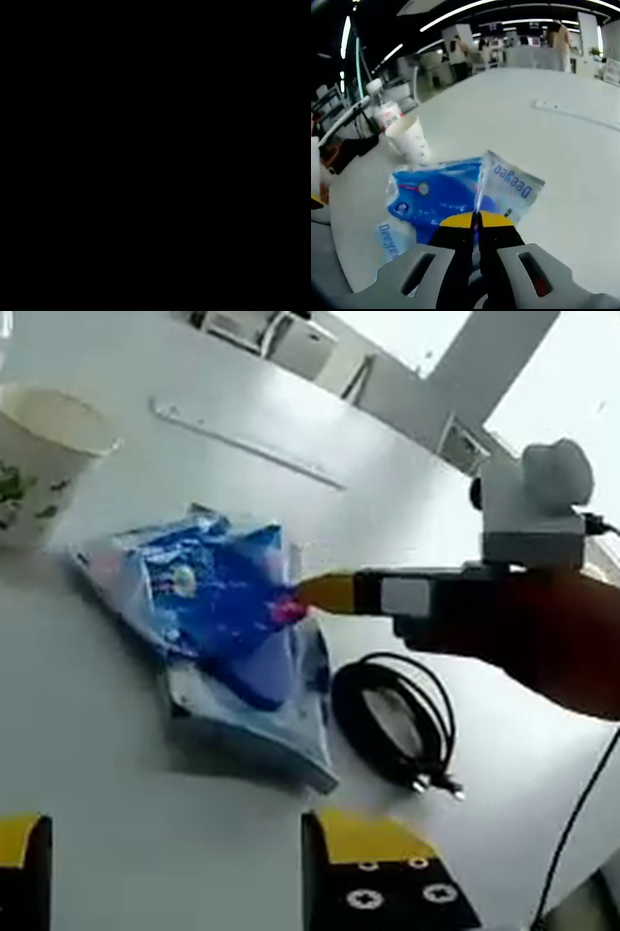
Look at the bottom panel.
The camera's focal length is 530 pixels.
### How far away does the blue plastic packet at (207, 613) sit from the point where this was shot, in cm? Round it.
29 cm

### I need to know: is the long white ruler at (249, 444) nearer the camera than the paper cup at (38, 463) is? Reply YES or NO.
NO

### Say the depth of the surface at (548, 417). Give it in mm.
2645 mm

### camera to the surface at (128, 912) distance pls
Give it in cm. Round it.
17 cm

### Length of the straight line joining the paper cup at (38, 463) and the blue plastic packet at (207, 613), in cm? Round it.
12 cm

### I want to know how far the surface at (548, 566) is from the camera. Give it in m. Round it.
0.27 m

